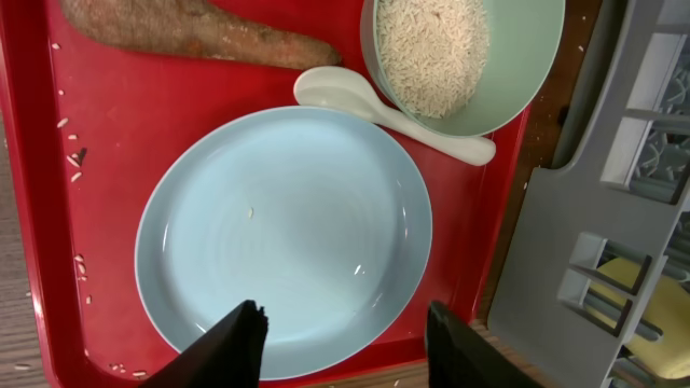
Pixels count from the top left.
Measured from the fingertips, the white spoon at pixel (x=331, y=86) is 141 mm away.
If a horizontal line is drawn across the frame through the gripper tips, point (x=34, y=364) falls below it.
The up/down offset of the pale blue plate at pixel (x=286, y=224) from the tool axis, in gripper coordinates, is 44 mm down.
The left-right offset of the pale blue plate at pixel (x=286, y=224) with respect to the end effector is 37 mm left.
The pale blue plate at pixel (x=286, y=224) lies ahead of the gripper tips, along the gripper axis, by 123 mm.
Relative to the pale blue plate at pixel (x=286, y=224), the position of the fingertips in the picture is lower.
